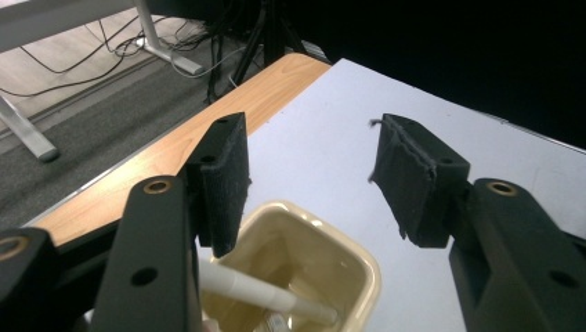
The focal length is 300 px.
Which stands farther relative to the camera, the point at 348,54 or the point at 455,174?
the point at 348,54

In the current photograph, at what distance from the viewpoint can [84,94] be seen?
1.42 metres

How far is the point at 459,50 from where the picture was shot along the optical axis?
3.655 ft

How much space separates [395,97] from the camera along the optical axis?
429mm

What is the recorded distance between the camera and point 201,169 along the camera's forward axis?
82 mm

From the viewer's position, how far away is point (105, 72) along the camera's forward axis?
1.53 metres

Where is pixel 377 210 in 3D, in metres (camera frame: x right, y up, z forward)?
(0.086, -0.046, 0.305)

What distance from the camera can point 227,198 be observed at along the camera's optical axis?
0.09m

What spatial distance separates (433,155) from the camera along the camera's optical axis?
0.09m

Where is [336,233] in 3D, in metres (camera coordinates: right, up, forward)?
(0.024, -0.037, 0.167)

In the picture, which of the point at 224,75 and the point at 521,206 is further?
the point at 224,75

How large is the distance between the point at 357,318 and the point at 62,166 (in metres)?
1.35

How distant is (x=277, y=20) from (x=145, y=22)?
0.69m

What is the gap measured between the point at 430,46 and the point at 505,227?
1292mm

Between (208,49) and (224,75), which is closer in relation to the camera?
(224,75)

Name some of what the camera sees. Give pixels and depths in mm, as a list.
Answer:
- white pen (267, 292): 166 mm
- cup (360, 262): 159 mm

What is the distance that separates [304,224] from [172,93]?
146.1 centimetres

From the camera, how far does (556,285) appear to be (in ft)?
0.17
